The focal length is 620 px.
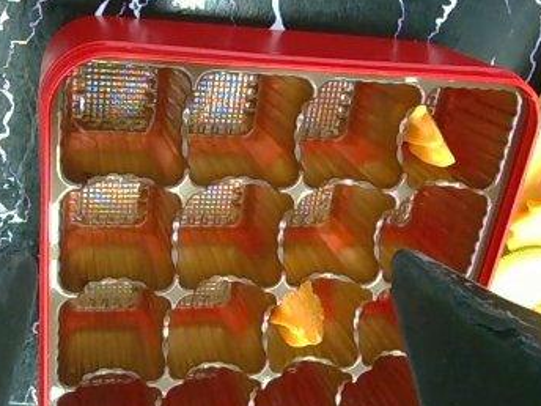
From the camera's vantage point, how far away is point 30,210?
0.824 ft

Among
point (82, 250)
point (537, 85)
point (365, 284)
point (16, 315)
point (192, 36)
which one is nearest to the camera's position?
point (16, 315)

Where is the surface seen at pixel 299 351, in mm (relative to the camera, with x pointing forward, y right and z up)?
(276, 12, -66)

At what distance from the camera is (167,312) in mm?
240

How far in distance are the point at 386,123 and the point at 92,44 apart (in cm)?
12.5

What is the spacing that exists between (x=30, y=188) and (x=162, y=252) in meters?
0.062

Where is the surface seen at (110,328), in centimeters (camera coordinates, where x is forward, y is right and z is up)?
(27.2, -7.2, -5.6)

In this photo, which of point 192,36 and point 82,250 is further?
point 82,250

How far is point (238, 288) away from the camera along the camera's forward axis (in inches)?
11.36

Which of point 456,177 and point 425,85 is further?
point 456,177

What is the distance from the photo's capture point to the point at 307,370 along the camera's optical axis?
31.4cm

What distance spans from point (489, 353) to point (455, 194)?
184 mm

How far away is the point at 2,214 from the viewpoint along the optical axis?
24.8 centimetres

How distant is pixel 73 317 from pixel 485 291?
200mm

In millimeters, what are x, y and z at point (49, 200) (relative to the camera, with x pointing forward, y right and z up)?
(191, -71, 1)

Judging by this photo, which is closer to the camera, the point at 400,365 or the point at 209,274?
the point at 209,274

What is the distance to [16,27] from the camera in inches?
8.63

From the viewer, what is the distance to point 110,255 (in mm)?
242

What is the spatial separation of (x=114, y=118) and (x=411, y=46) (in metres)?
0.125

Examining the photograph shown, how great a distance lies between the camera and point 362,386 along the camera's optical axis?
31.7cm

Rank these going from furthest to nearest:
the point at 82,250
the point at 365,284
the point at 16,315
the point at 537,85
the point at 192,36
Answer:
the point at 537,85
the point at 365,284
the point at 82,250
the point at 192,36
the point at 16,315

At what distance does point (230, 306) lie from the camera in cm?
29.5

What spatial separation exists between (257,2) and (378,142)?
7.6 centimetres
